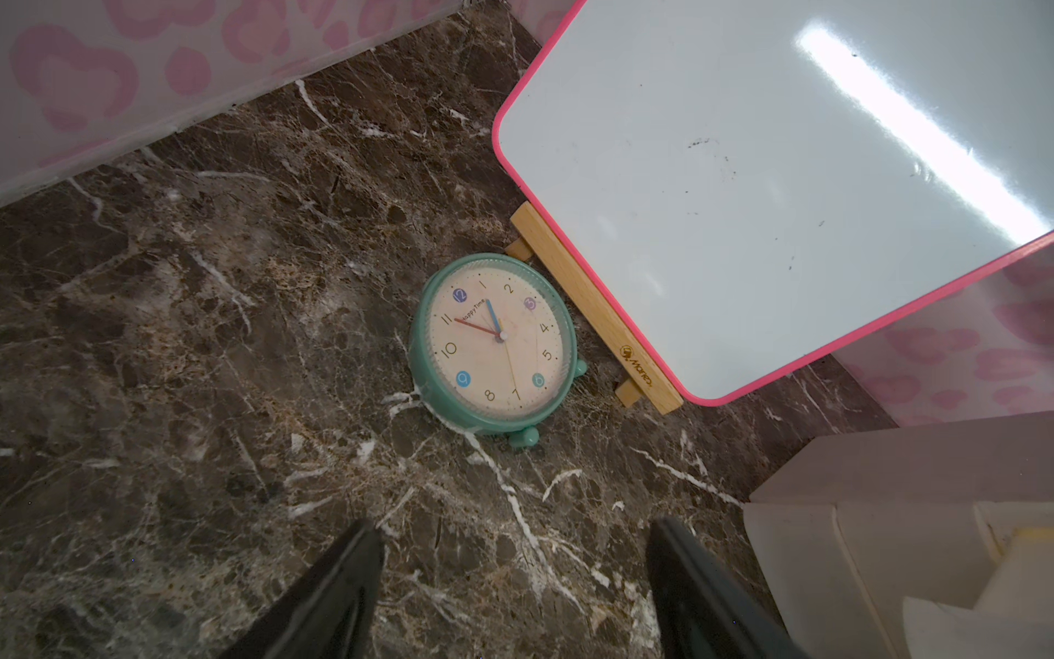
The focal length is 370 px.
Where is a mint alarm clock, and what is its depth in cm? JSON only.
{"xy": [493, 342], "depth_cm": 26.5}
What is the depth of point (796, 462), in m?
0.388
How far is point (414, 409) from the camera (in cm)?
25.6
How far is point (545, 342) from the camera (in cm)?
28.3
